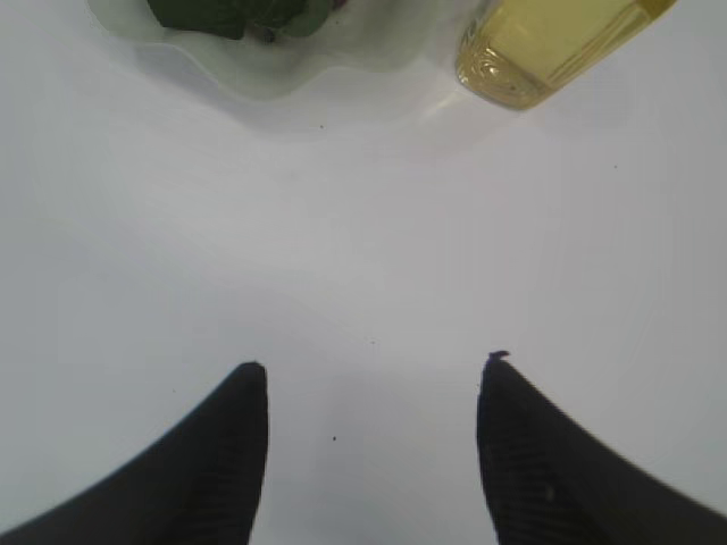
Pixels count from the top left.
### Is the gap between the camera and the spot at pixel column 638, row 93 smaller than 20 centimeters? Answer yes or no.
No.

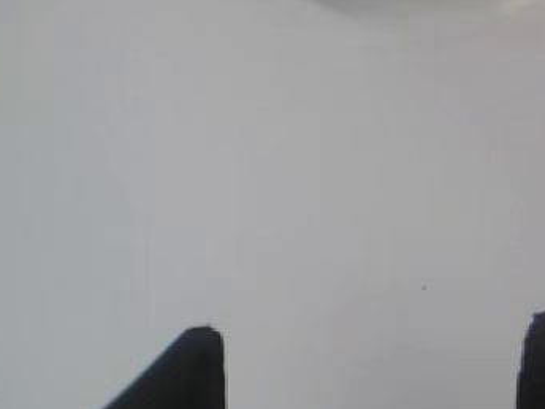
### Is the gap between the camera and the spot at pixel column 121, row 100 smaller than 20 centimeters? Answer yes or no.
No.

